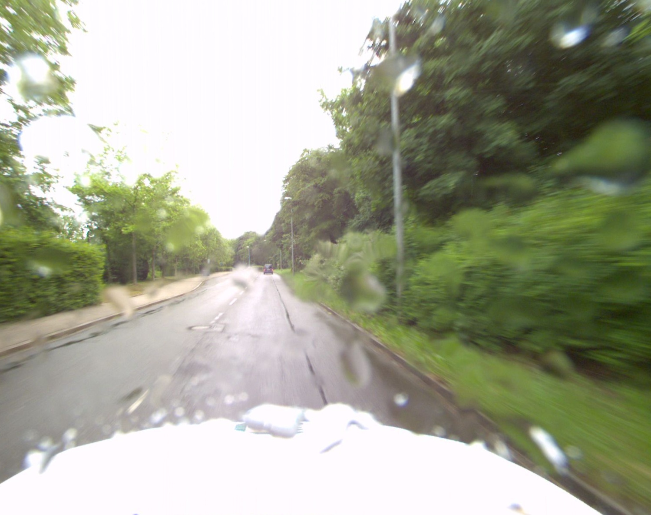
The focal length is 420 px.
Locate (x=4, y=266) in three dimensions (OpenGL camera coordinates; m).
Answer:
(-8.53, -0.23, -9.99)

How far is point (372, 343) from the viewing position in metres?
8.32

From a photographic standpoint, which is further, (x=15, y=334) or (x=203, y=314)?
(x=203, y=314)

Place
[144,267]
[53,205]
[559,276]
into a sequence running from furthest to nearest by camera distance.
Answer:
[144,267] → [53,205] → [559,276]

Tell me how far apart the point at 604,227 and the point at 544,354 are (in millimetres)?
1598

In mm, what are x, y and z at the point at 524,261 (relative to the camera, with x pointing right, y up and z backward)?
(2259, -53, -5329)

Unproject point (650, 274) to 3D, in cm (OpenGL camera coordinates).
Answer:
(276, -15, -413)

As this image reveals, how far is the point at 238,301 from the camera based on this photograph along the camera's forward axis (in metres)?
17.6

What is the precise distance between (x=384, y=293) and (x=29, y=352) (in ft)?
24.5

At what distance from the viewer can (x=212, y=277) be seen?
61591mm

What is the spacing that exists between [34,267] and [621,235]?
1343cm

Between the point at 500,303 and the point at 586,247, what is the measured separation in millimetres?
1319

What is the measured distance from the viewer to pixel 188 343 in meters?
8.02

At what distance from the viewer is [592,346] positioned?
16.3 feet

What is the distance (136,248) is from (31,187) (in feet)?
27.0

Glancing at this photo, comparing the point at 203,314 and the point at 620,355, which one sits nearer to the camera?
the point at 620,355

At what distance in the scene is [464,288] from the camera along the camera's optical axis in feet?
22.0

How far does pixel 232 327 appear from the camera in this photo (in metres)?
10.2

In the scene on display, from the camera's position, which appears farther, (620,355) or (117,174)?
(117,174)

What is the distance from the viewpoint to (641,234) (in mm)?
4379

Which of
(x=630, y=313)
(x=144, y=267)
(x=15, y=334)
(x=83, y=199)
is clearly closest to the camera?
(x=630, y=313)

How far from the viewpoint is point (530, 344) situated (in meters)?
5.09

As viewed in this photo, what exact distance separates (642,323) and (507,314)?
5.83 feet
